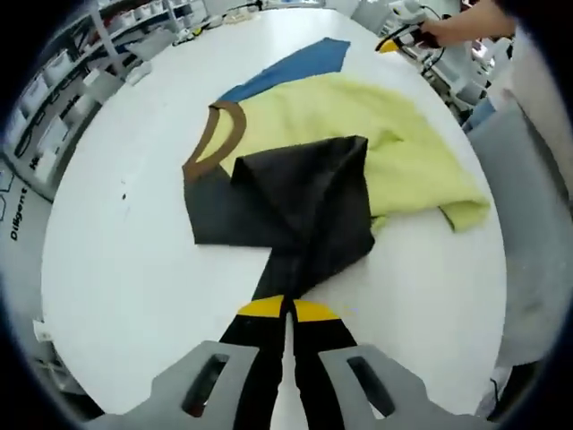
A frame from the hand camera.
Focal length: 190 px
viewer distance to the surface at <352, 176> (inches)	6.2
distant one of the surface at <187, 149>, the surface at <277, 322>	surface at <187, 149>
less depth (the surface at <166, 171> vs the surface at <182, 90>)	surface at <166, 171>
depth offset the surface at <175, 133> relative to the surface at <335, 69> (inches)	-1.7
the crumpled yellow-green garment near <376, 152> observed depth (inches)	7.6
